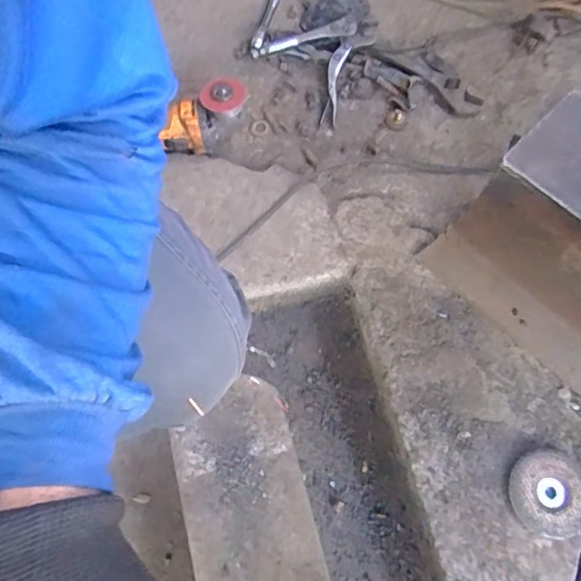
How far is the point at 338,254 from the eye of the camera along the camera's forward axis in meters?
0.724

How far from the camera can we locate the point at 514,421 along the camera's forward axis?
2.077ft

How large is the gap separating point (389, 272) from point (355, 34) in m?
0.408

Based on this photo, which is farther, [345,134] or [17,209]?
[345,134]

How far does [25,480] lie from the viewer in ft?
0.717

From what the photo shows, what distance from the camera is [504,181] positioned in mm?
580

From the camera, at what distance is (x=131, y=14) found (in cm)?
27.0

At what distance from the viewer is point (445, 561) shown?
0.588m

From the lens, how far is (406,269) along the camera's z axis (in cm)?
71.3

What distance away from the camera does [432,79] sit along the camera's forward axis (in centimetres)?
83.6

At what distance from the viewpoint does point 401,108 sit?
80.8cm

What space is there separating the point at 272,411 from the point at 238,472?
72mm

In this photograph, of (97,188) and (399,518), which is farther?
(399,518)

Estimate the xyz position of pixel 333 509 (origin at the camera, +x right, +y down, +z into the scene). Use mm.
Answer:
(57, 284, 707)

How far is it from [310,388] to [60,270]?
0.537 metres

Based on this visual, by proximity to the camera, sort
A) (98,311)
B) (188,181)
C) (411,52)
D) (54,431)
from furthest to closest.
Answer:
(411,52) → (188,181) → (98,311) → (54,431)

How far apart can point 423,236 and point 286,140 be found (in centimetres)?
25.5

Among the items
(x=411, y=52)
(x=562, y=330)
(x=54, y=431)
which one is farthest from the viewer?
(x=411, y=52)

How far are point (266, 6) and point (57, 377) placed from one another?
2.858 ft

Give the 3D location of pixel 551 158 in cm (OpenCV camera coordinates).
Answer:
(24.0, -12.1, 48.1)

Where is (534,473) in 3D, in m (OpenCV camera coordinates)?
(0.273, 0.203, 0.596)

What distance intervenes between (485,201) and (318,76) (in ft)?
1.213

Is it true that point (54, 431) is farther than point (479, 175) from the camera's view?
No
